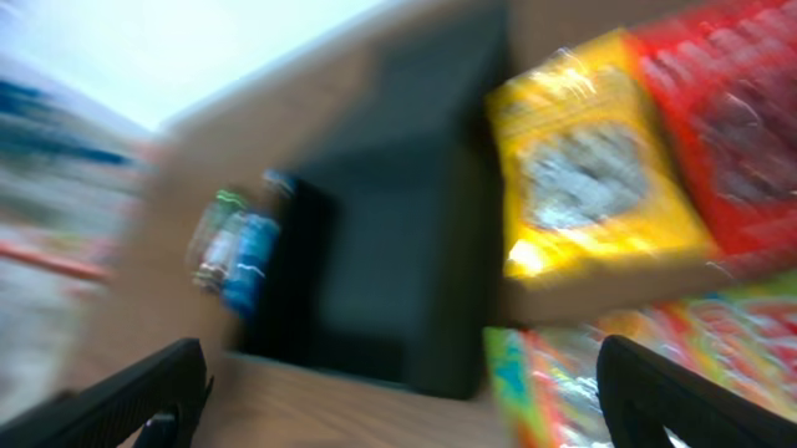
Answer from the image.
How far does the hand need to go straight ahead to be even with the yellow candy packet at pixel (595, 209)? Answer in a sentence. Depth-wise, along the approach, the yellow candy packet at pixel (595, 209) lies in front of the fingers by 16.0 cm.
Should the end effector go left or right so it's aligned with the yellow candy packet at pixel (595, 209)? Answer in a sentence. To line up with the yellow candy packet at pixel (595, 209), the gripper must shift right.
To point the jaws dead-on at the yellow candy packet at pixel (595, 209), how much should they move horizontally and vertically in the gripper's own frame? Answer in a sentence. Aligning the claw with the yellow candy packet at pixel (595, 209) in the gripper frame takes 12.4 cm to the right and 2.6 cm down.
